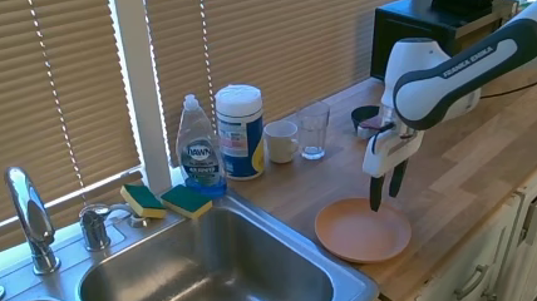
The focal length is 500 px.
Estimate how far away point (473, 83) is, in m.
0.761
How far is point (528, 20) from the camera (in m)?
0.711
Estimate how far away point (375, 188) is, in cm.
101.2
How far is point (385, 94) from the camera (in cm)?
96.7
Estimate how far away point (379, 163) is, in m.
0.943
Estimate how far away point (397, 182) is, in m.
1.089
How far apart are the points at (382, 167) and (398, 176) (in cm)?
14.2
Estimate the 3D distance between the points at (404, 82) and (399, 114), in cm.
5.5
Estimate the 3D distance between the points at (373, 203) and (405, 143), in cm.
14.0
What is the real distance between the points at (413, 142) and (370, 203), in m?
0.156
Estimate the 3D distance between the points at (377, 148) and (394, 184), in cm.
18.8
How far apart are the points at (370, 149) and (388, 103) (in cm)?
9.6
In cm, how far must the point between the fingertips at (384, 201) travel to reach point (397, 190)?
4.3
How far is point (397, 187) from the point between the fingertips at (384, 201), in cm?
4.5
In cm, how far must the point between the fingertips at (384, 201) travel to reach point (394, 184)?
4.7
